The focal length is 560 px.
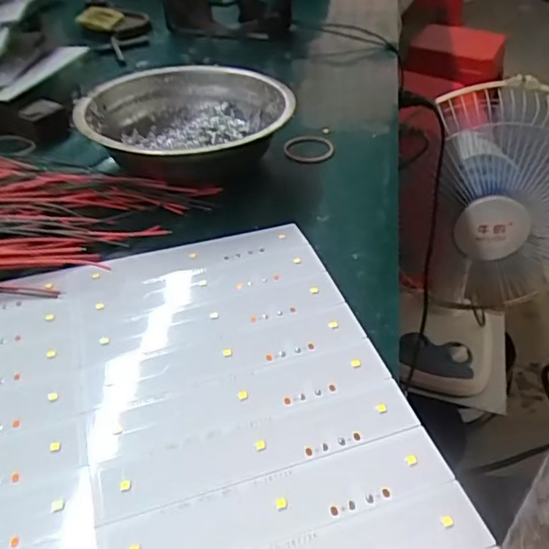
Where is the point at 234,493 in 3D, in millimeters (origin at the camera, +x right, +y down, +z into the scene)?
(-13, 74, 191)

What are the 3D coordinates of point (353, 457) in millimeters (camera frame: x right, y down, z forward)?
(28, 65, 200)

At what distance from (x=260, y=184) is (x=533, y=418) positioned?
932 mm

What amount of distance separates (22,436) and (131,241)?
11.9cm

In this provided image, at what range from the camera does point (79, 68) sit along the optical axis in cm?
50.0

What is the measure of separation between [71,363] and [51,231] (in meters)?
0.088

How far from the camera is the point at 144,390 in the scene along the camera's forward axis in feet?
0.734

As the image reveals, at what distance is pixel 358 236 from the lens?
11.90 inches

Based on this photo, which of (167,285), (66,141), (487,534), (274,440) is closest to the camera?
(487,534)

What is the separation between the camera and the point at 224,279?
0.276 metres

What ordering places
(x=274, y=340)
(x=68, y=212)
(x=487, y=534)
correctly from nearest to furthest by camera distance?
1. (x=487, y=534)
2. (x=274, y=340)
3. (x=68, y=212)

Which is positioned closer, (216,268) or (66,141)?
(216,268)

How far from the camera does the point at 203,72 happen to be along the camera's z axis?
395 mm

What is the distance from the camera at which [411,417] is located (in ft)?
0.694

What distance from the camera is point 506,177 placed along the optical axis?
781 mm

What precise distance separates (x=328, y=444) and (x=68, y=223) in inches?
7.18

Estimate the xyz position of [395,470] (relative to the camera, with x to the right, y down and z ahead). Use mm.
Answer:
(42, 68, 195)

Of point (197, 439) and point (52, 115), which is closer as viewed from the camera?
point (197, 439)

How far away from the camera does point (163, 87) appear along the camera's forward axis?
1.287ft

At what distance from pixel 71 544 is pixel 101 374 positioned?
68 mm

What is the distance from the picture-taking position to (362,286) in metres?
0.273

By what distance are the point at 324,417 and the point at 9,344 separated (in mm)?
139

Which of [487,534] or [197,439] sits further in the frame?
[197,439]
